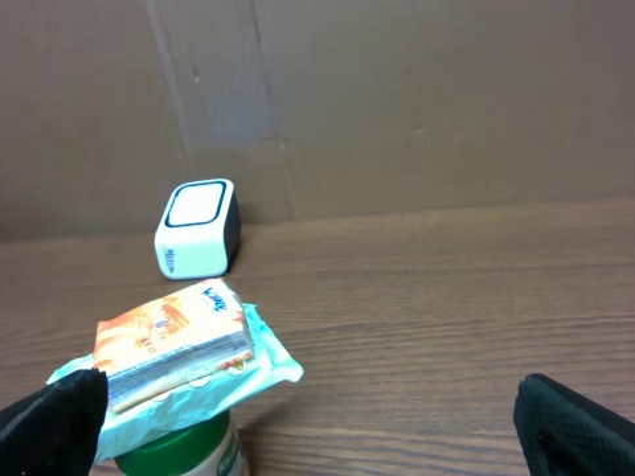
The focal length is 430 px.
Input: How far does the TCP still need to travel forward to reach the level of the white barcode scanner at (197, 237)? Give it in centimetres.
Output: roughly 38.9cm
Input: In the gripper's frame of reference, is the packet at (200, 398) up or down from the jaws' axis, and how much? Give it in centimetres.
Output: down: 8.9cm
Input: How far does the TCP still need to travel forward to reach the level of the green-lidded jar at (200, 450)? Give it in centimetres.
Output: roughly 8.3cm
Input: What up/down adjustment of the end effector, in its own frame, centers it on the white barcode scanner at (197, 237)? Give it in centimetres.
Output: down: 14.1cm
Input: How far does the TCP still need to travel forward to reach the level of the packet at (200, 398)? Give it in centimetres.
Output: roughly 8.6cm
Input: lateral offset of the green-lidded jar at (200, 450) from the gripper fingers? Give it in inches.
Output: left: 2.3in
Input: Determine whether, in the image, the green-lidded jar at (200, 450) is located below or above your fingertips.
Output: below
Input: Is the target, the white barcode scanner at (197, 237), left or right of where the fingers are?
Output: left
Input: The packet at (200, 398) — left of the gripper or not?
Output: yes
